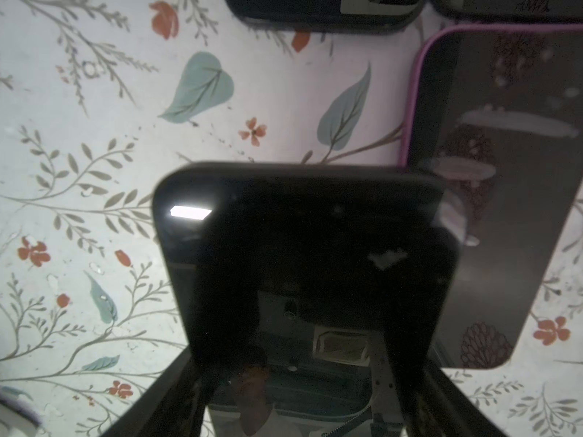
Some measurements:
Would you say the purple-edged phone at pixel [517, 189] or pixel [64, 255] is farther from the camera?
pixel [64, 255]
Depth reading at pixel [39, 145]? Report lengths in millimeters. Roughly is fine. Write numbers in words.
one hundred sixteen millimetres
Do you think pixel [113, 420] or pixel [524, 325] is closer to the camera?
pixel [524, 325]
